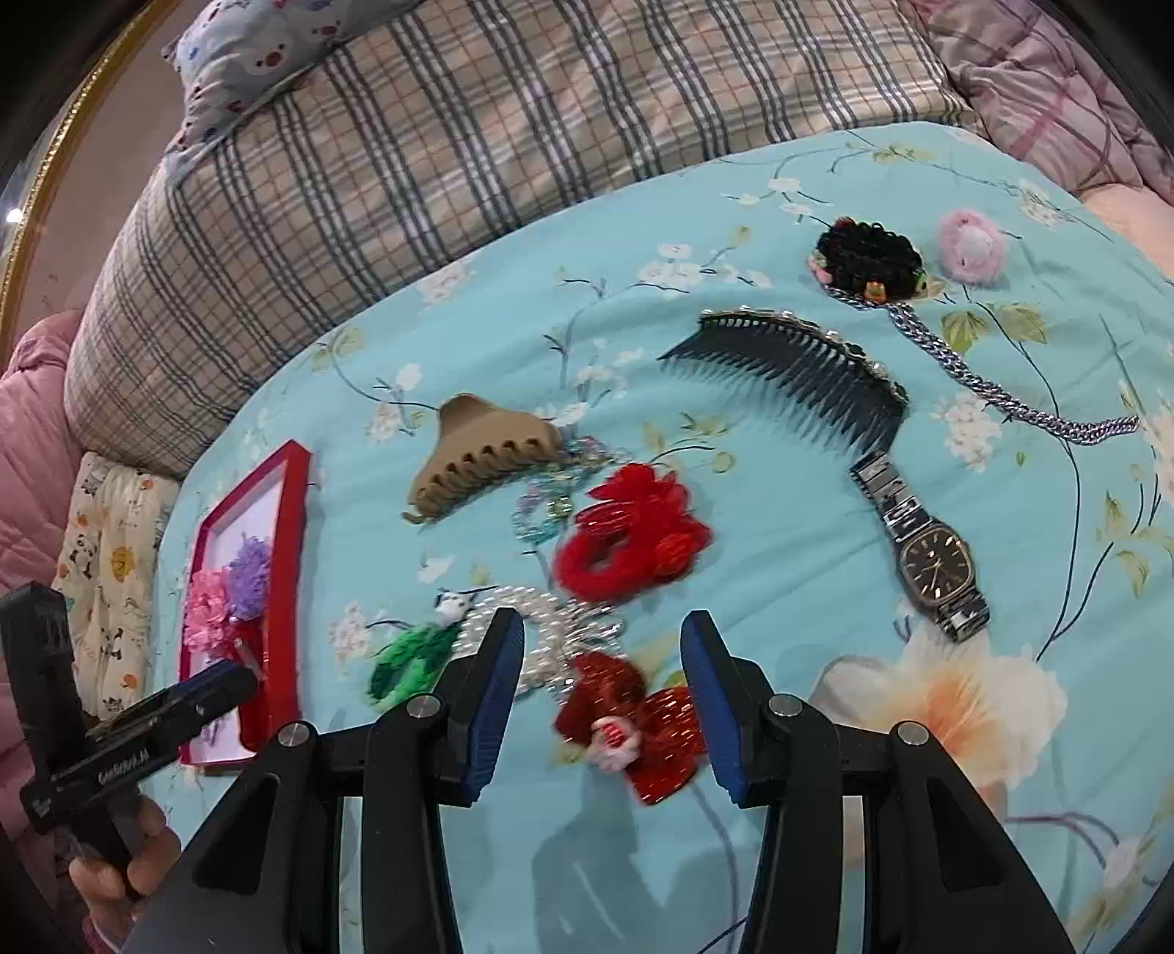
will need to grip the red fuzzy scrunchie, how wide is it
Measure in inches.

2.6 inches

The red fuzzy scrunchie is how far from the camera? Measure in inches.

7.2 inches

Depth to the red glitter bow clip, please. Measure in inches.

5.5 inches

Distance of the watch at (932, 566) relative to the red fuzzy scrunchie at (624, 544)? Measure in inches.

4.8 inches

